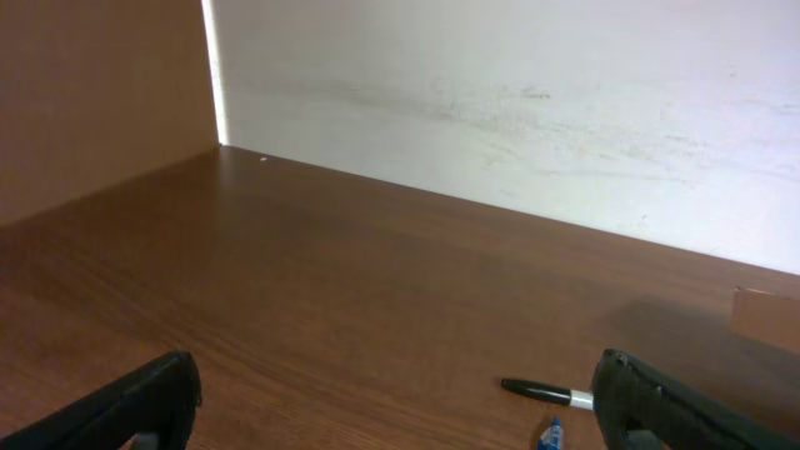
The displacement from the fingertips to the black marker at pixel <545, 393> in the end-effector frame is 11.1 cm to the right, 17.9 cm down and 15.1 cm forward.
